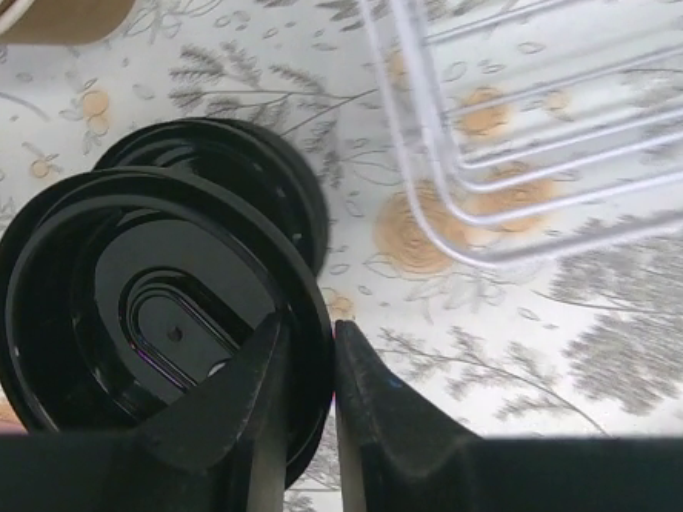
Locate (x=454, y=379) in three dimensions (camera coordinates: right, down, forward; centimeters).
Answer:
(5.2, 5.6, 27.8)

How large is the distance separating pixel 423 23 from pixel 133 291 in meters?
0.16

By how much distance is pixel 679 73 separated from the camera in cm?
24.2

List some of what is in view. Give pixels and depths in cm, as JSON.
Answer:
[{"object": "black lid", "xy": [129, 314], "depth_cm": 16.1}]

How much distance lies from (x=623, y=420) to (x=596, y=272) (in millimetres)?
70

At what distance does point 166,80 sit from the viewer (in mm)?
263

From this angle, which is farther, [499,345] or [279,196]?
[499,345]

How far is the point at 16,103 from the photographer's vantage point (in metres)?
0.27

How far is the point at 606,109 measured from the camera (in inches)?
9.74

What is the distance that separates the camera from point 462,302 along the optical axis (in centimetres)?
27.0

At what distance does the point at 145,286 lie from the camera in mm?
156

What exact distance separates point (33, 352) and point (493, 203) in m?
0.19

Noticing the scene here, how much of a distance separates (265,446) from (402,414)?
20 millimetres

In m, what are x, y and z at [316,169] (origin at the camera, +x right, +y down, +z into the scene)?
(-0.011, -0.038, 0.264)

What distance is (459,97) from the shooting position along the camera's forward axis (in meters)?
0.25

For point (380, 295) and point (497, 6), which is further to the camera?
point (380, 295)

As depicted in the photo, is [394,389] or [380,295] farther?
[380,295]

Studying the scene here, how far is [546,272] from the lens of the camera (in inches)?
10.38
